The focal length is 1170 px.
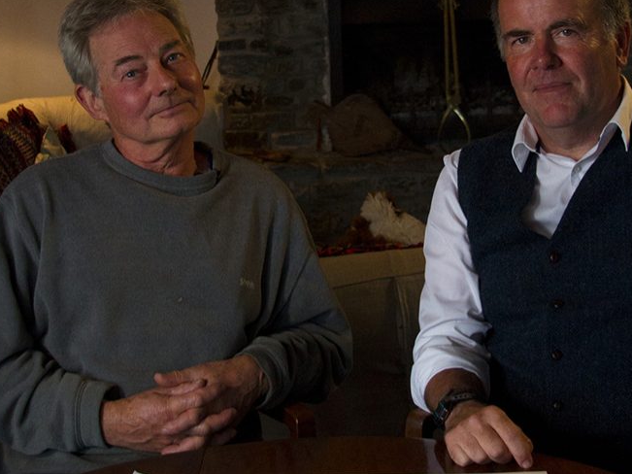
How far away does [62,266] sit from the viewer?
1.76m

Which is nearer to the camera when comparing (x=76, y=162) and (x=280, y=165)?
(x=76, y=162)

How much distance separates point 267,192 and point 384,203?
1233 millimetres

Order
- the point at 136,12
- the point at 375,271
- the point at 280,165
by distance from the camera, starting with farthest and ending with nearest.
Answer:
the point at 280,165 → the point at 375,271 → the point at 136,12

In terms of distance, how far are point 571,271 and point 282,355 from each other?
1.47 ft

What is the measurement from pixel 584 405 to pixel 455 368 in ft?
0.63

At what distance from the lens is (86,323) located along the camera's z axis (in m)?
1.74

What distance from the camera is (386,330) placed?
2.18 m

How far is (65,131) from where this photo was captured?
185 inches

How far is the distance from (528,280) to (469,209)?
0.52 feet

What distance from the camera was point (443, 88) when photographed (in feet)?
18.1

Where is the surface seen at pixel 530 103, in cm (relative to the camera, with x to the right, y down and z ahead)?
(32, -20, 176)

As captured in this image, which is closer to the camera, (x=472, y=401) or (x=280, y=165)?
(x=472, y=401)

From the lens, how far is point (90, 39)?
1.85 metres

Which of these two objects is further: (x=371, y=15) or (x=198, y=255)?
(x=371, y=15)

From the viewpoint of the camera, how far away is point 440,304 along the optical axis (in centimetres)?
177

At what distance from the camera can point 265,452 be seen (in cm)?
145

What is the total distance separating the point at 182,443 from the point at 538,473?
21.7 inches

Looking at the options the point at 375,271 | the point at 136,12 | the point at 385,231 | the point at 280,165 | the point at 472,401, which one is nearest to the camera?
the point at 472,401

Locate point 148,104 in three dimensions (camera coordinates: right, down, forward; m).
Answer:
(-0.26, -0.20, 1.83)

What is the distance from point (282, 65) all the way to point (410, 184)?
0.81m

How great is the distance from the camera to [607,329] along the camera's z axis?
64.2 inches

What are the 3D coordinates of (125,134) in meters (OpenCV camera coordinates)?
(-0.30, -0.16, 1.87)
